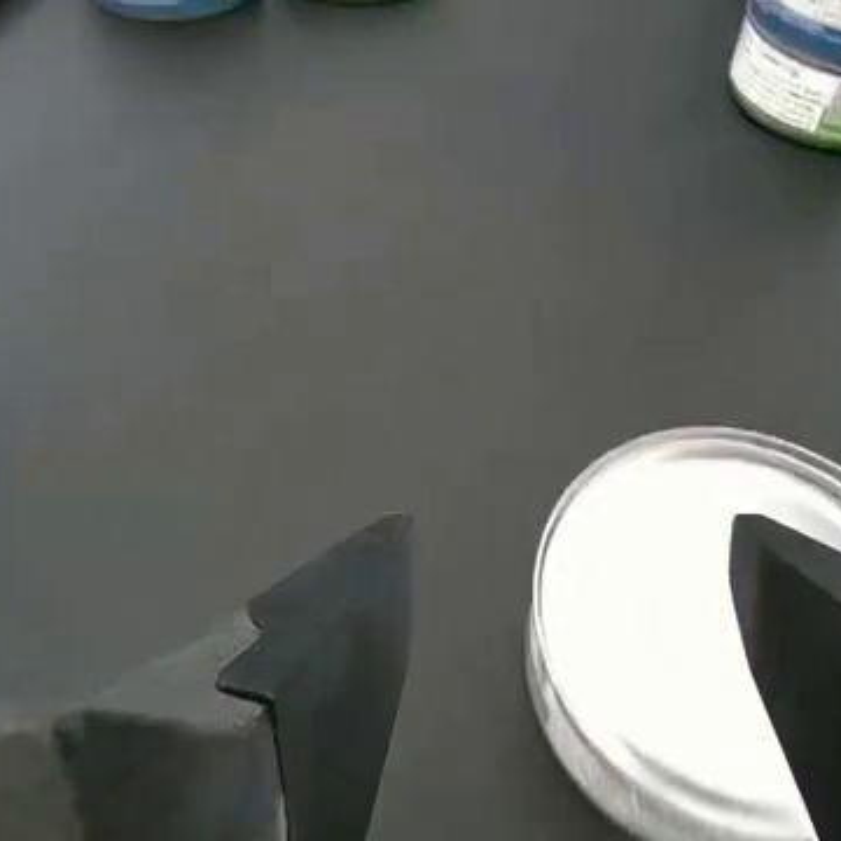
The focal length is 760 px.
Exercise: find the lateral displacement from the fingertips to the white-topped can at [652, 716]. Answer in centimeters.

1.6 cm right, roughly.

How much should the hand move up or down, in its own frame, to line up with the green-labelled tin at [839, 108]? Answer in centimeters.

It's 7.2 cm up in the gripper's frame.

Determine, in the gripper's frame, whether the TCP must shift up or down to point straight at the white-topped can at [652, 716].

The gripper should go down.

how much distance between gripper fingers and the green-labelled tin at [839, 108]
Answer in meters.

0.259 m from the fingertips.

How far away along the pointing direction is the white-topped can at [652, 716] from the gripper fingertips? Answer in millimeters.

9 mm more.

